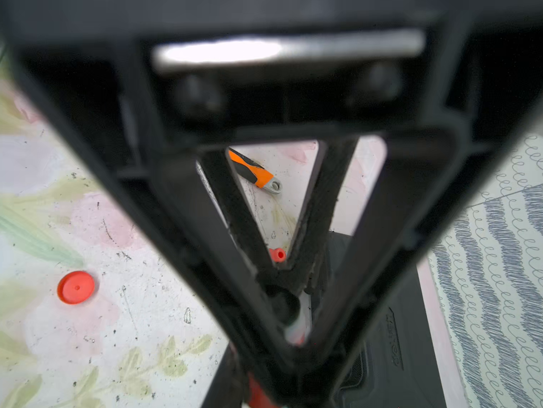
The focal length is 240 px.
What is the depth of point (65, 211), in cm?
23.3
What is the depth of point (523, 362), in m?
0.40
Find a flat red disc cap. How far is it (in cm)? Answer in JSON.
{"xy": [76, 287], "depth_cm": 21.6}
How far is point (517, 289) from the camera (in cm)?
41.9
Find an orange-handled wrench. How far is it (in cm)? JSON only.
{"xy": [253, 172], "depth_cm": 34.0}
